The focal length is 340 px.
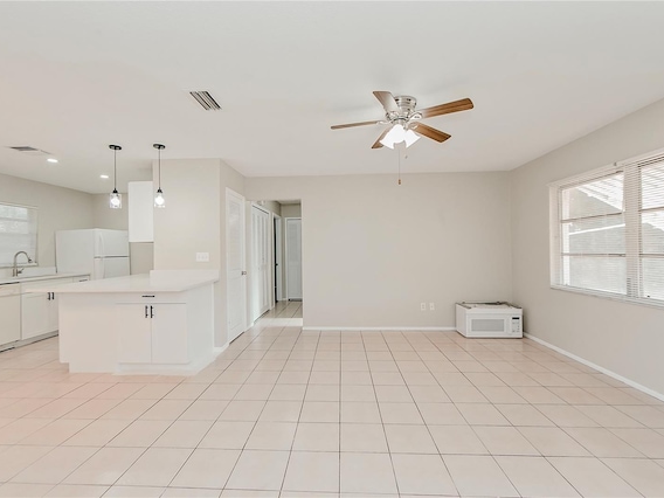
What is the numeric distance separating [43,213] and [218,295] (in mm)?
3760

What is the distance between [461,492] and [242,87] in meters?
2.82

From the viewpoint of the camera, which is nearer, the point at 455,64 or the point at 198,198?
the point at 455,64

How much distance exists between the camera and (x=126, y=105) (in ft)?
8.76

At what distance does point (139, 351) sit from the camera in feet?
11.6

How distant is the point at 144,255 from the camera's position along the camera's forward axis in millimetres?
6372

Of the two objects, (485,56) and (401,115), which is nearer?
(485,56)

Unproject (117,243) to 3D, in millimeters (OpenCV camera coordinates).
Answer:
(-3849, -94, 6019)

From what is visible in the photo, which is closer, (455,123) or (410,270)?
(455,123)

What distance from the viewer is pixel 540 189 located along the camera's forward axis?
453 centimetres

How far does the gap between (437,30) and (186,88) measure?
1698 mm

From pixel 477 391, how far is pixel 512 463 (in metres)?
1.06

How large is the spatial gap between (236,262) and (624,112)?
183 inches

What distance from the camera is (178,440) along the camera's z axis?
230 cm

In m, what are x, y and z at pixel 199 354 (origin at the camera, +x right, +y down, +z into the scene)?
(-1.53, 1.21, 3.87)

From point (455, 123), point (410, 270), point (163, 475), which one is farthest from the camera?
point (410, 270)

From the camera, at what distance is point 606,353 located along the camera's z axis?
3444 millimetres

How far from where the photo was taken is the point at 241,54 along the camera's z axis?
6.53ft

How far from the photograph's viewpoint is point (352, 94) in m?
2.53

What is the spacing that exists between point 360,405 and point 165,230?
126 inches

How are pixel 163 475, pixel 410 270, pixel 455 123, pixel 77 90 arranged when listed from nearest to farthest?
pixel 163 475 → pixel 77 90 → pixel 455 123 → pixel 410 270

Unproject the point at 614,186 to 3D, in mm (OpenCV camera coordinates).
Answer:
(2784, -618, 3414)

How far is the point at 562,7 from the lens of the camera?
167 cm
